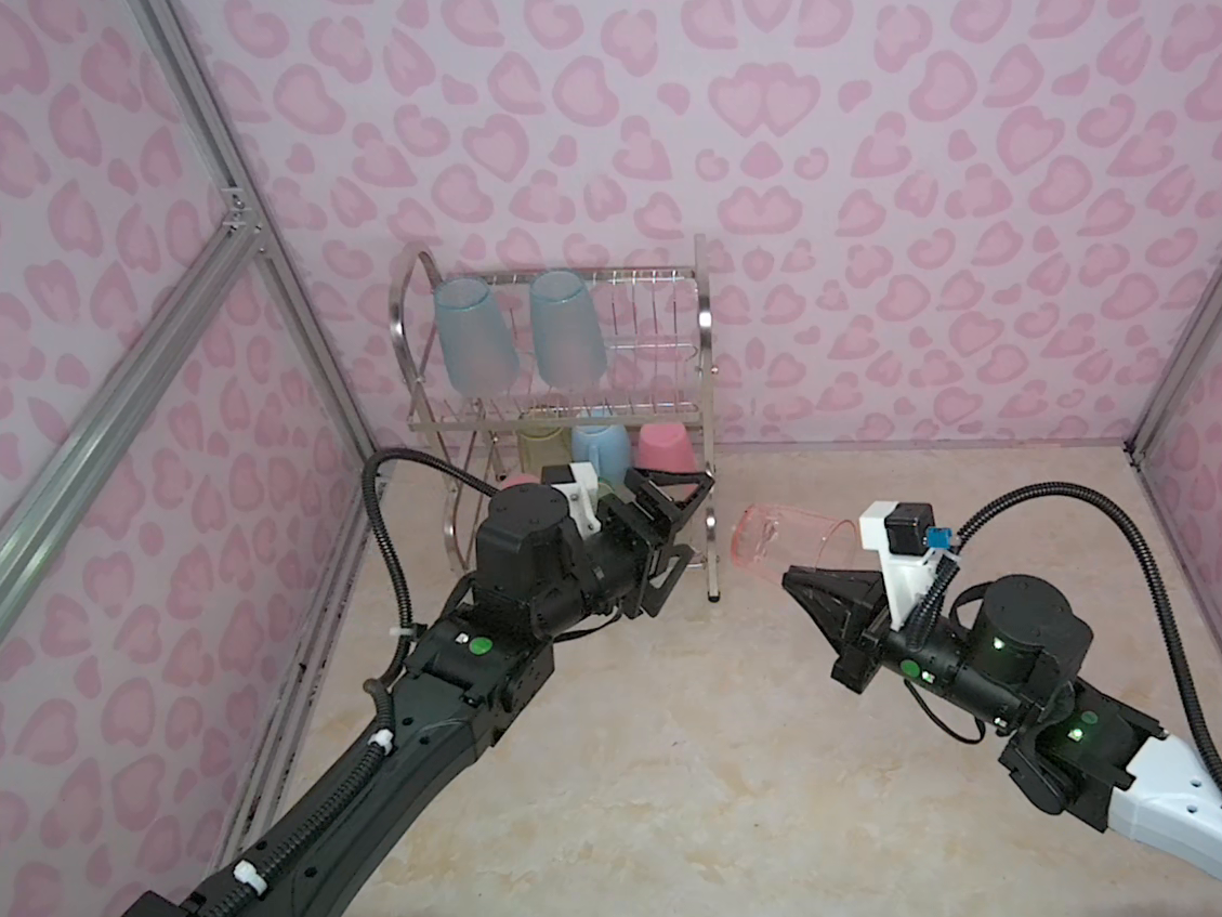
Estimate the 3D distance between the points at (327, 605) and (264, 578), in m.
0.105
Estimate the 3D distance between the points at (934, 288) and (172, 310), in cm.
87.7
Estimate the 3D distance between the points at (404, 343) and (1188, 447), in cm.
106.1
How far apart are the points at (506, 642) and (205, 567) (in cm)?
53.9
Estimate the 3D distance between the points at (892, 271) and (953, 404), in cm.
25.5
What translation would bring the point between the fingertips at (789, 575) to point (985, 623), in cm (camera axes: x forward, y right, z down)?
-13.8, 11.8, 2.2
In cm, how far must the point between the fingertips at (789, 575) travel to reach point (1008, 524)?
18.5
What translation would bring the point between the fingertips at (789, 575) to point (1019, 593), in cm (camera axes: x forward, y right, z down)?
-13.4, 14.2, 0.3
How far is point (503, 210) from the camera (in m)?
0.974
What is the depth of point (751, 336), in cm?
111.4
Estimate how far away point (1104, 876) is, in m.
0.841
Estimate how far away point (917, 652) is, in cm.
60.5
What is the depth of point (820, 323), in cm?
110.3
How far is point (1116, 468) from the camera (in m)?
1.217
